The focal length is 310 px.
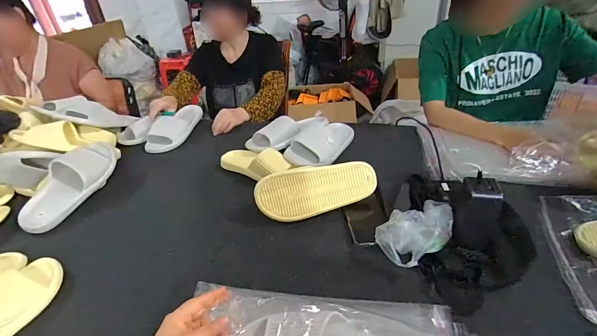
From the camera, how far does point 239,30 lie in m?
1.336

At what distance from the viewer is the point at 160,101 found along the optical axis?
3.637ft

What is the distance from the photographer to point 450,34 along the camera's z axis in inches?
39.21

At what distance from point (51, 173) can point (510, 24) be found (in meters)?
1.295

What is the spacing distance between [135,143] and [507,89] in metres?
1.188

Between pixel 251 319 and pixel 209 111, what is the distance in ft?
3.752

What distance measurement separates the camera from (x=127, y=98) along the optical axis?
1.736 metres

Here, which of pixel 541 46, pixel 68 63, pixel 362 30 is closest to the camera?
pixel 541 46

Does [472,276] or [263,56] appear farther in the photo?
[263,56]

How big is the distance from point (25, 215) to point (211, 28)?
0.928m

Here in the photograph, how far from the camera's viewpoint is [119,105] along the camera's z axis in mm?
1666

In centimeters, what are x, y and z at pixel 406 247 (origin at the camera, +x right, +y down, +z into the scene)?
(18.4, 13.5, 52.6)

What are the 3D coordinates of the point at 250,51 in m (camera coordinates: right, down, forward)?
(-0.215, -0.526, 1.396)

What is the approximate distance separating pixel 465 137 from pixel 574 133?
0.814ft

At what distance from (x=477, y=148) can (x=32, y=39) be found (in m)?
1.854

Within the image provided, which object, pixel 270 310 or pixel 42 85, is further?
pixel 42 85

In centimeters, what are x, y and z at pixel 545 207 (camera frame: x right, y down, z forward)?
(48.9, 7.8, 61.3)

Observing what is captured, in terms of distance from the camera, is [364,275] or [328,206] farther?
[328,206]

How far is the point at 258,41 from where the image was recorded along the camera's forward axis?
1.402m

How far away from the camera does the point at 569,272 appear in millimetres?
499

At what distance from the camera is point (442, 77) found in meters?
1.027

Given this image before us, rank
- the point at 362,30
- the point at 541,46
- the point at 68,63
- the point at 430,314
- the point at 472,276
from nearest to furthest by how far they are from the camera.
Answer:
the point at 430,314 < the point at 472,276 < the point at 541,46 < the point at 68,63 < the point at 362,30

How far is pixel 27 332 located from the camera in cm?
49.6
